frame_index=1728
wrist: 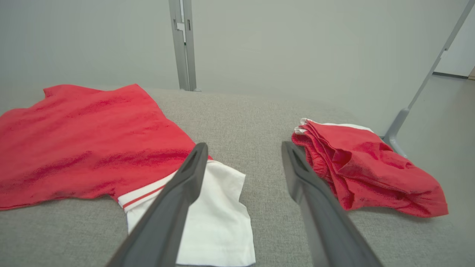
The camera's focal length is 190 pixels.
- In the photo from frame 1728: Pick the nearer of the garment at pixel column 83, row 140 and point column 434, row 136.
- The nearer one is the garment at pixel column 83, row 140.
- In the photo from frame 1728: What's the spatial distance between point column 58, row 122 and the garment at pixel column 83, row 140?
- Straight line: 8.5 centimeters.
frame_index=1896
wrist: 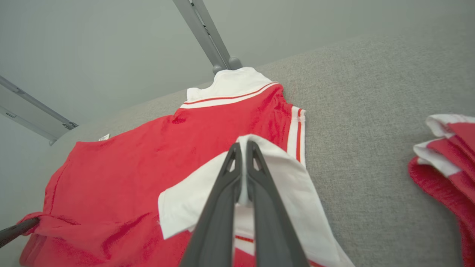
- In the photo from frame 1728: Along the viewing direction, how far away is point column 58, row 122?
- Its depth is about 28.7 centimeters.
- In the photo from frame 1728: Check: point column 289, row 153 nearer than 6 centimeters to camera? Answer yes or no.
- No
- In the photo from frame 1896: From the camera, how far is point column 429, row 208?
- 12.2 centimeters.
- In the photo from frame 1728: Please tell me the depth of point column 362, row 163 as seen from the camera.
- Maybe 20.3 centimeters.
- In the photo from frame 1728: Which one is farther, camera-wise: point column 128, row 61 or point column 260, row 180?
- The more distant is point column 128, row 61.
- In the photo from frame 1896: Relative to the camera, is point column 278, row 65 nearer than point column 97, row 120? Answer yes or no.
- Yes
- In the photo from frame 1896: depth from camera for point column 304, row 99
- Looks like 22.6 centimeters.
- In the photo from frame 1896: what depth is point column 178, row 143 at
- Depth: 26.4 centimeters.
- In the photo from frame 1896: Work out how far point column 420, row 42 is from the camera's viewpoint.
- The camera is 22.2 centimeters from point column 420, row 42.
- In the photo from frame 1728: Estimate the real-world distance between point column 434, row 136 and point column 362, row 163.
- Around 153.6 centimeters, point to point.
